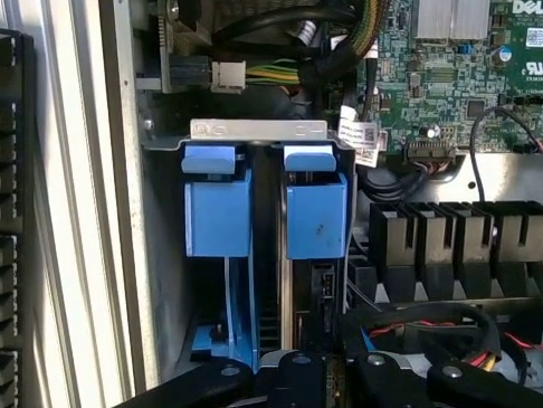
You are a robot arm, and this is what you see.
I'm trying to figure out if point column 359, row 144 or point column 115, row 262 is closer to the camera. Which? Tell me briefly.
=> Going with point column 359, row 144.
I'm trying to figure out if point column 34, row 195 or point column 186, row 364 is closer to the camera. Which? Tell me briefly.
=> Going with point column 186, row 364.
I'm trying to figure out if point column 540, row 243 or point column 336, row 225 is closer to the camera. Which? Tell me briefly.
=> Going with point column 336, row 225.
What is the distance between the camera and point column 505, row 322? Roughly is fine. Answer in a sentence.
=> I'd say 23 cm.
